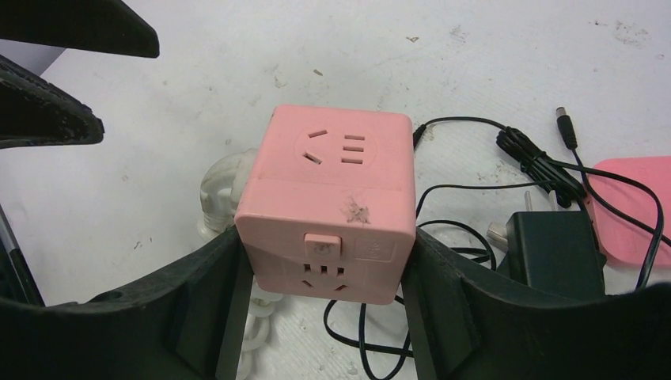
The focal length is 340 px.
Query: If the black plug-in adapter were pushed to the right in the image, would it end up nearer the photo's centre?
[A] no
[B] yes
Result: [A]
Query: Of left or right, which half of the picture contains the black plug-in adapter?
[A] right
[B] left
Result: [A]
